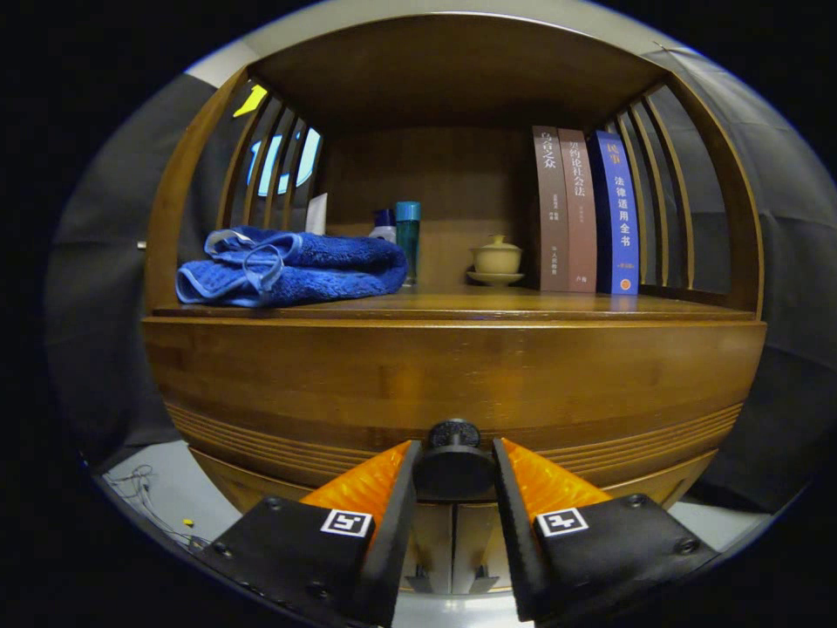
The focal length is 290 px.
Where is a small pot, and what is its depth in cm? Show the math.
Location: (497, 258)
Opposite edges: (472, 254), (520, 254)
Apparent size = 520 - 472 = 48 px
Real size ≈ 6.8 cm
Depth = focal length × real size / apparent size = 290 × 6.8 / 48 = 41.1 cm
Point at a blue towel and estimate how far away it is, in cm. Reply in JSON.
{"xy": [272, 269], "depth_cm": 12.9}
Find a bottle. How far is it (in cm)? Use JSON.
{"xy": [407, 208], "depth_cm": 36.9}
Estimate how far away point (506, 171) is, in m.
0.441
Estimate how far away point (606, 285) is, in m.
0.321
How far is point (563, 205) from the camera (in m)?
0.305
